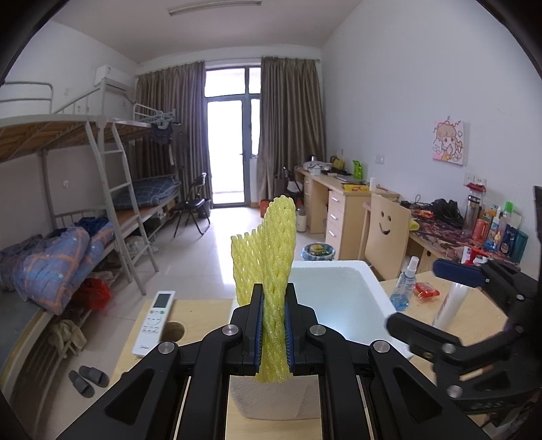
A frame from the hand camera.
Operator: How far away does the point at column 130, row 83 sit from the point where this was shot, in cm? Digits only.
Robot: 224.2
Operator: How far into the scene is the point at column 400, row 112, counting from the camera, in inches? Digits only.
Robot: 52.0
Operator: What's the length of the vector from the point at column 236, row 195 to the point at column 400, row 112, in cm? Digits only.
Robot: 295.6
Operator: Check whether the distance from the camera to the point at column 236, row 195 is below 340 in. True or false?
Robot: True.
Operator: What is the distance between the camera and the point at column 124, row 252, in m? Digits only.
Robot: 1.303
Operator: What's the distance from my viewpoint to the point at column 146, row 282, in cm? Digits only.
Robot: 161.5
